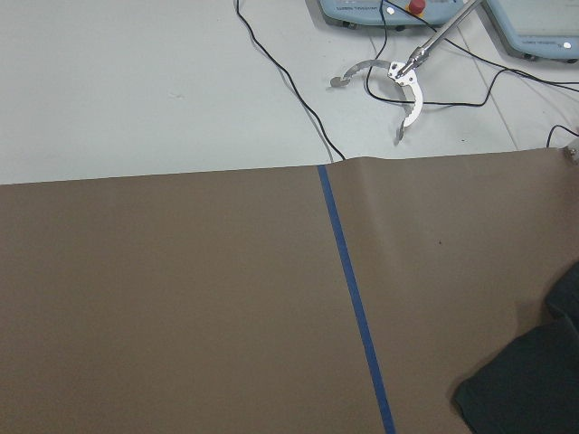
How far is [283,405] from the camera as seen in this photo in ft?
1.25

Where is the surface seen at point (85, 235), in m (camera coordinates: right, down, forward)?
(-0.204, 0.016, 0.420)

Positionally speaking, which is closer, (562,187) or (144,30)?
(562,187)

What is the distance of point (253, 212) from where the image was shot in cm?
46.2

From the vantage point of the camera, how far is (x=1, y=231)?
0.41 metres

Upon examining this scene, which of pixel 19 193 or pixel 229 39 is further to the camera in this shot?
pixel 229 39

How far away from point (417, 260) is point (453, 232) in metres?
0.07

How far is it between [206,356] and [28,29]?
60.9 centimetres

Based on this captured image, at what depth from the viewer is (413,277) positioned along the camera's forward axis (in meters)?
0.46

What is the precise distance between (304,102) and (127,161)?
29.1cm

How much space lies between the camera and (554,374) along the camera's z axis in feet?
1.45

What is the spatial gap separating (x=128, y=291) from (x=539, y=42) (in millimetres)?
872

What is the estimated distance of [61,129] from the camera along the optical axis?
1.950 ft

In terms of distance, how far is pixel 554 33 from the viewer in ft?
2.78

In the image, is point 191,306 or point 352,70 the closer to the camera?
point 191,306

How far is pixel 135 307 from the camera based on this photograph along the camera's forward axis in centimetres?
39.9

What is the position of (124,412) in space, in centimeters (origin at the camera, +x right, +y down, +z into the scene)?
(-14.2, 16.6, 36.0)

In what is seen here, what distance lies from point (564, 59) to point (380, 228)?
64.7cm

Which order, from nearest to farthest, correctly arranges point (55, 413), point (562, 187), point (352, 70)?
point (55, 413) < point (562, 187) < point (352, 70)

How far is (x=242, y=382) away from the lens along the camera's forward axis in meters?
0.39

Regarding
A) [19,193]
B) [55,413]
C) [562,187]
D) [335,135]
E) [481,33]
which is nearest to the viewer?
[55,413]

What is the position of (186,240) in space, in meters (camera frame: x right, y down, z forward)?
(-0.107, 0.021, 0.436)

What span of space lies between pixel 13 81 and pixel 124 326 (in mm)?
453
